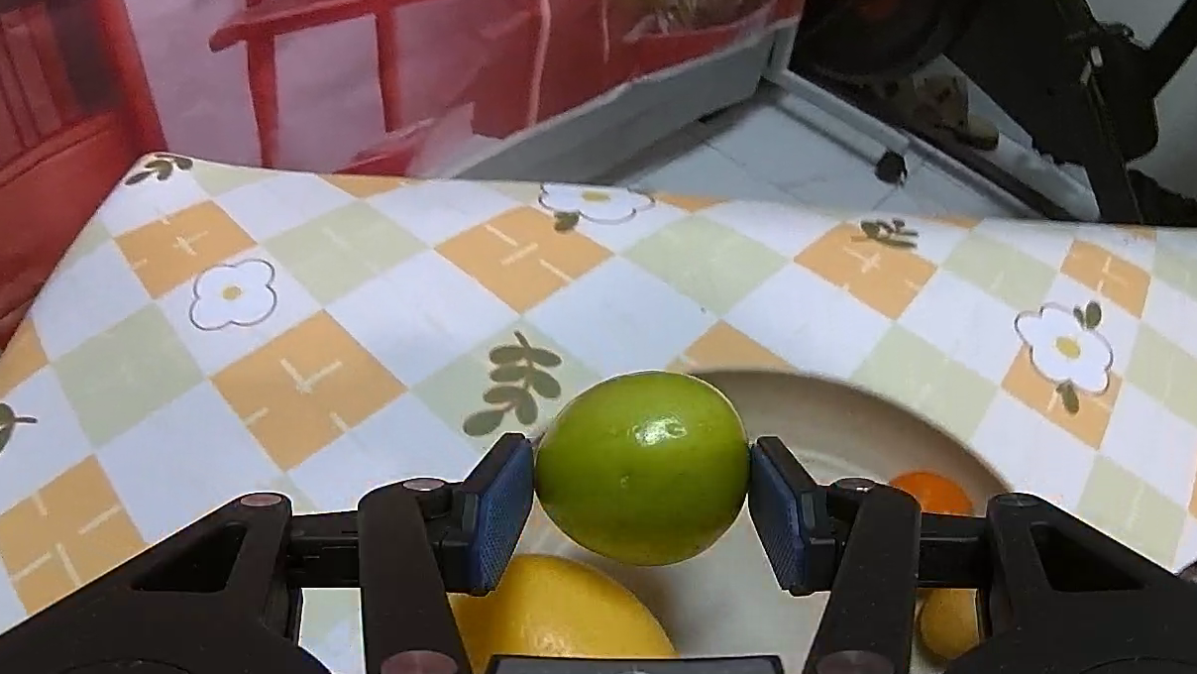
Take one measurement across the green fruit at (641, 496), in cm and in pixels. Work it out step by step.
Real size ≈ 4.1 cm
Endpoints: (641, 373), (641, 564)
Apparent size = 564 - 373 = 191 px
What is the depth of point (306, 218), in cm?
31.9
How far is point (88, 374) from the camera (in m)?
0.236
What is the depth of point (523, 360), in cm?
27.5
